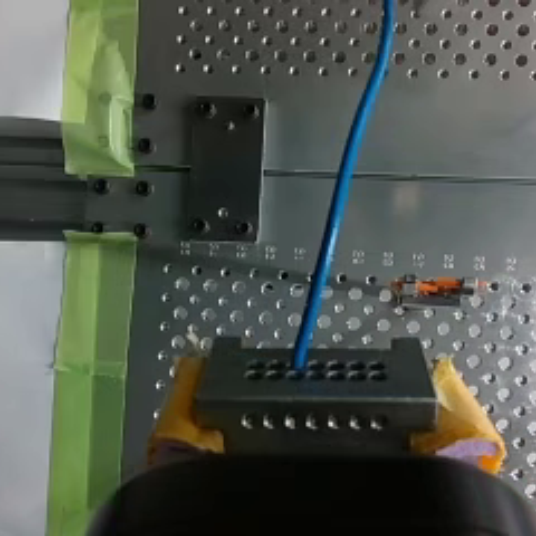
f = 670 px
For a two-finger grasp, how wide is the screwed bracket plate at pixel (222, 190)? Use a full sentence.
In reality, the screwed bracket plate at pixel (222, 190) is 2.0 inches wide.

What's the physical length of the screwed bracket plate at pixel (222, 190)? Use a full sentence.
Tip to tip, the screwed bracket plate at pixel (222, 190) measures about 3.8 inches.

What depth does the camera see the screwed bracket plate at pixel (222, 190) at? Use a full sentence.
From the viewpoint of this photo, the screwed bracket plate at pixel (222, 190) is 18.0 inches away.

